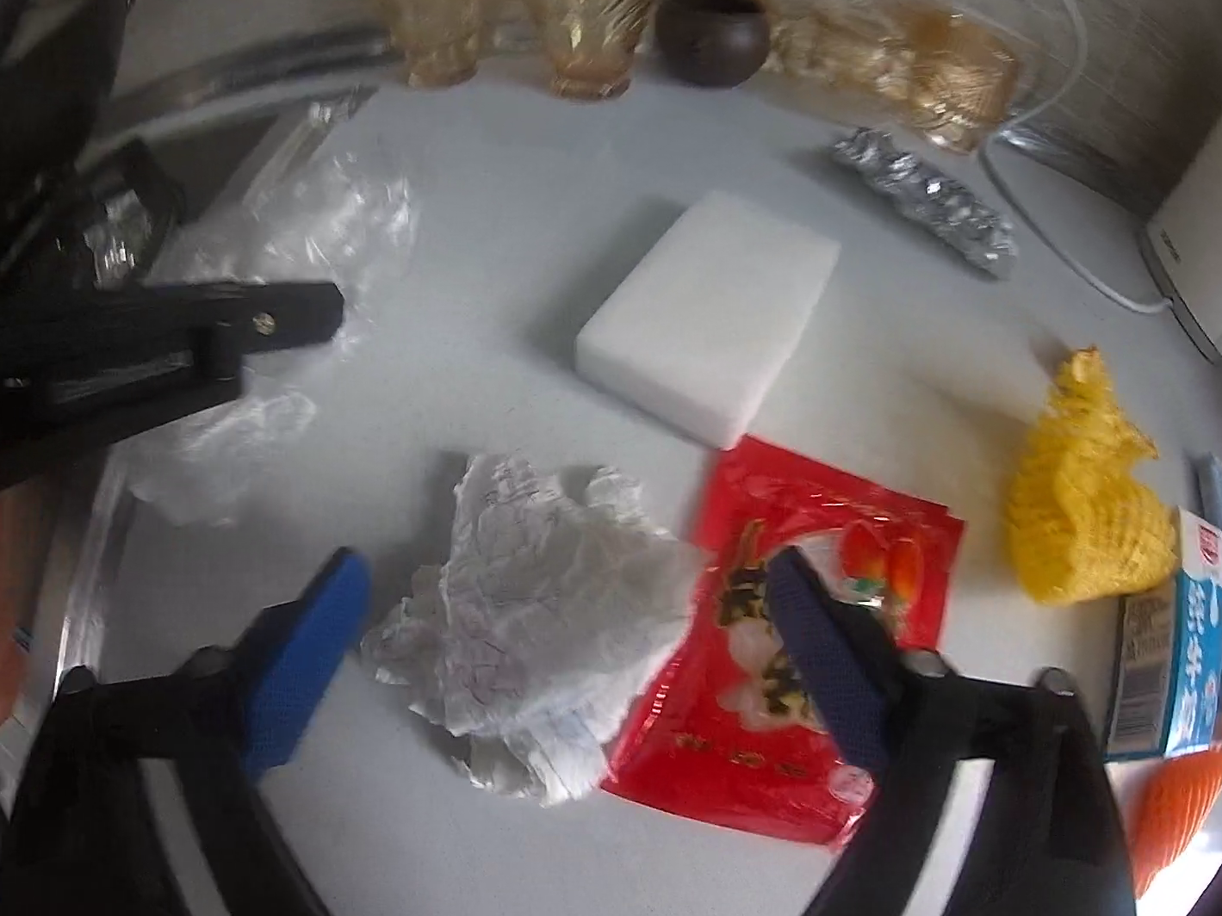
Q: Between the crumpled white paper tissue and the red snack wrapper, which has the larger pixel column number, counting from the image's left edge: the crumpled white paper tissue or the red snack wrapper?
A: the crumpled white paper tissue
B: the red snack wrapper
A: B: the red snack wrapper
Q: In the camera image, which way does the gripper travel when it goes straight from the crumpled white paper tissue over to the red snack wrapper: left or right?
A: right
B: left
A: A: right
